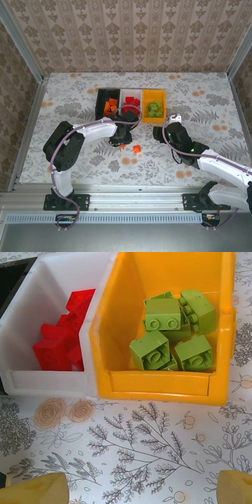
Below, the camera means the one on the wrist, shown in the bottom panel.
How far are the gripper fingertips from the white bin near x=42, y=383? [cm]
20.5 centimetres.
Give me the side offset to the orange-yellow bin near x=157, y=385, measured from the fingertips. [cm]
1.5 centimetres right, approximately.
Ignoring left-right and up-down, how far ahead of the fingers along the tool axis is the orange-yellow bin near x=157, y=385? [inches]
5.2 inches along the approach axis.
